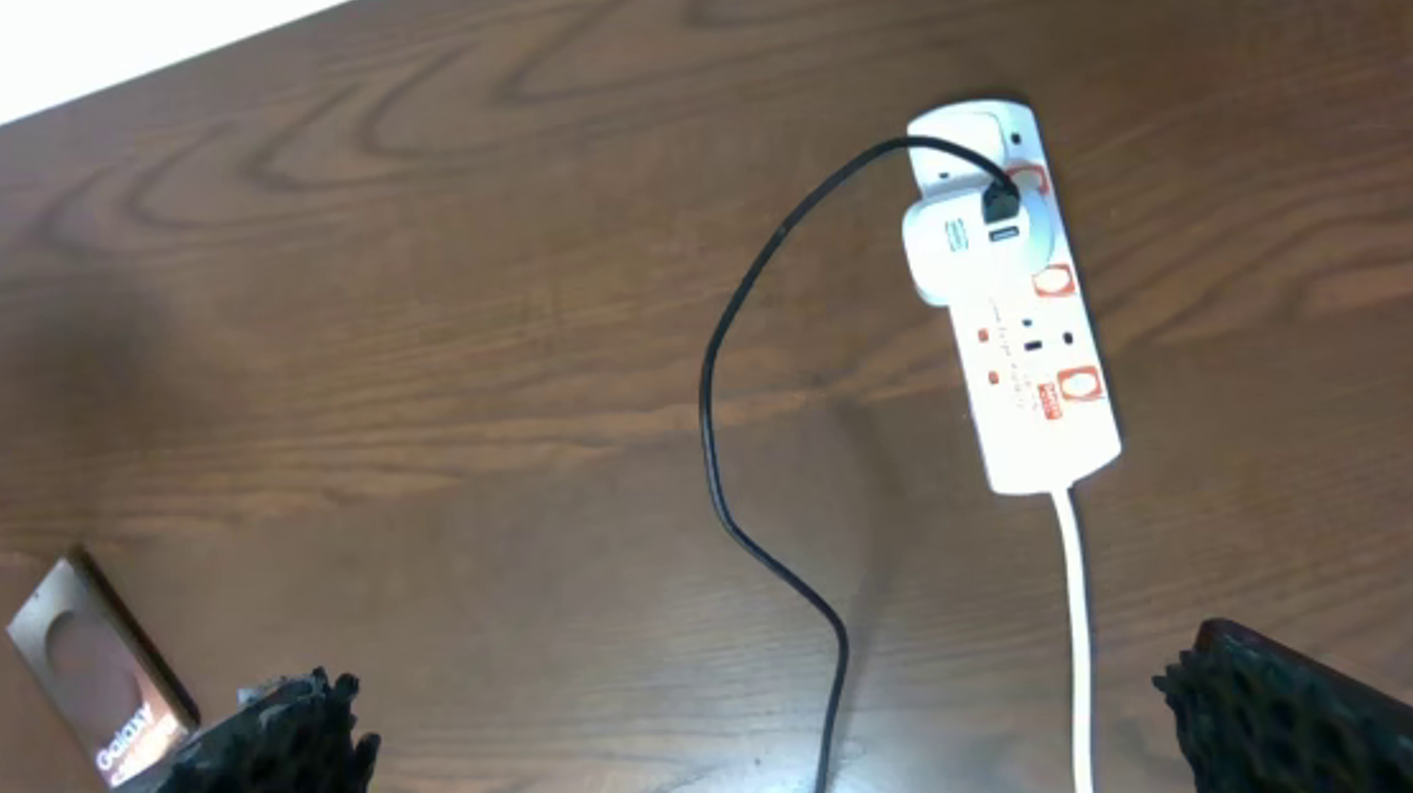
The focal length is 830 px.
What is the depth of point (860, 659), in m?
0.441
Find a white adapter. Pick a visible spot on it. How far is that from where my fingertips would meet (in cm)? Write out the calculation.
Where the fingertips would meet: at (735, 718), depth ~ 9.5 cm
White adapter: at (989, 252), depth ~ 39.1 cm
Forward = object depth - fingertip depth = 39.1 - 9.5 = 29.6 cm
Right of the fingertips ~ 12.0 cm
Down from the fingertips ~ -11.2 cm
Straight-line distance = sqrt(forward**2 + right**2 + down**2) = sqrt(29.6**2 + 12.0**2 + (-11.2)**2) = 33.8 cm
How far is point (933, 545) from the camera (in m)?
0.439
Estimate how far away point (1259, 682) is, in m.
0.080
